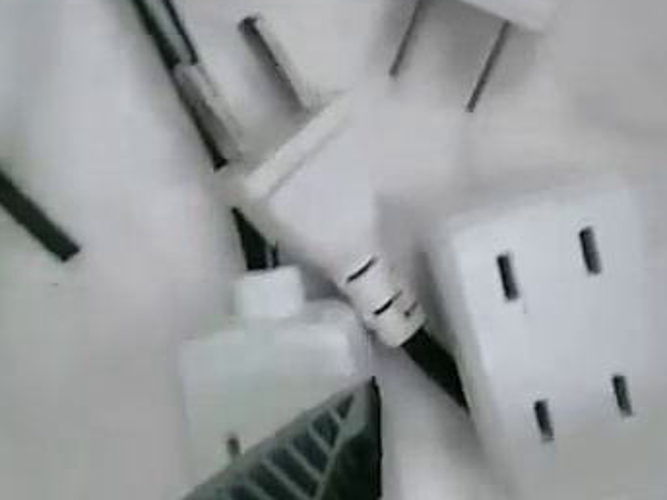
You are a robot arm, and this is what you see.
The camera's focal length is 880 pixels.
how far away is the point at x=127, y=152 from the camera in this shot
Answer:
~127 mm.
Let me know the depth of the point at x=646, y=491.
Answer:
~131 mm.
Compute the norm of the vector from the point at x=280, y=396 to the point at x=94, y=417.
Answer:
~36 mm.
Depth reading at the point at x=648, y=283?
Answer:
~121 mm.
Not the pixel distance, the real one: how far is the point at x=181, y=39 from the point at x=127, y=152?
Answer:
~19 mm.
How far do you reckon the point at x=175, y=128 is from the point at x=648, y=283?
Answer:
~70 mm.
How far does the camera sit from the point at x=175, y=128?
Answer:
~125 mm.
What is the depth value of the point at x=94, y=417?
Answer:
~145 mm.
